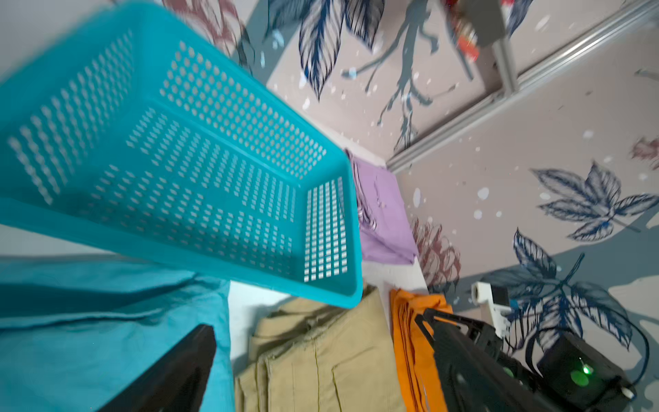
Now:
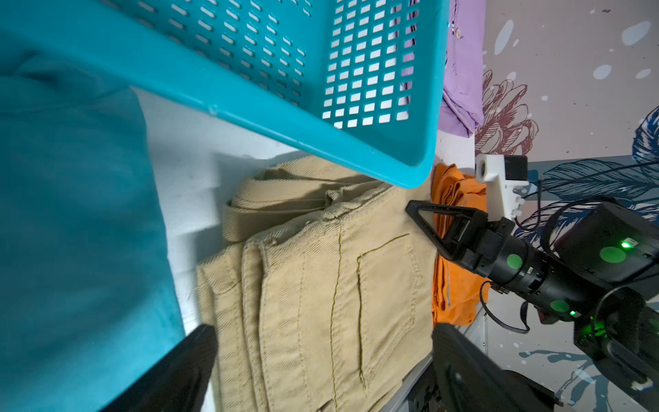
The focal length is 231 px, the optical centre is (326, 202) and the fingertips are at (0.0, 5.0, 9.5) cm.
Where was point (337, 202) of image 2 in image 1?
[314, 327]
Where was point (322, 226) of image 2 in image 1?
[302, 345]
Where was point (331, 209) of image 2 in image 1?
[309, 333]
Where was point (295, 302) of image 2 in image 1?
[291, 405]
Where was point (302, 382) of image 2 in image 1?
out of view
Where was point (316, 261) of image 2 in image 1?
[301, 371]
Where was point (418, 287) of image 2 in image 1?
[390, 396]
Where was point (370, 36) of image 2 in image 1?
[325, 225]
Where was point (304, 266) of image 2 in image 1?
[293, 375]
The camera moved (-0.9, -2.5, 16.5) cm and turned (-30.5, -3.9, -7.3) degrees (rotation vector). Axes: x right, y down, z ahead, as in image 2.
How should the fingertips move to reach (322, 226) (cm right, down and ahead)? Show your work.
Match in image 1: (302, 345)
Lens distortion: small, but non-square pixels can throw off triangulation
Estimated depth ~ 19.6 cm
Right of the camera = (x - centre x) * depth / focal length = (322 - 326) * 19.6 / 231 = -0.3 cm
Down from the camera = (y - centre y) * depth / focal length = (226 - 202) * 19.6 / 231 = 2.0 cm
From the fingertips = (right, down, depth) - fingertips = (-0.3, 2.0, 19.6) - (0.0, 5.0, 9.5) = (-0.3, -3.0, 10.1) cm
Is that point where the fingertips would close? no
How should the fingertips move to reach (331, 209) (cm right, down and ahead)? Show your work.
Match in image 1: (309, 333)
Lens distortion: small, but non-square pixels can throw off triangulation
Estimated depth ~ 21.1 cm
Right of the camera = (x - centre x) * depth / focal length = (331 - 326) * 21.1 / 231 = 0.5 cm
Down from the camera = (y - centre y) * depth / focal length = (209 - 202) * 21.1 / 231 = 0.6 cm
From the fingertips = (right, down, depth) - fingertips = (0.5, 0.6, 21.1) - (0.0, 5.0, 9.5) = (0.5, -4.4, 11.6) cm
Is that point where the fingertips would close? no
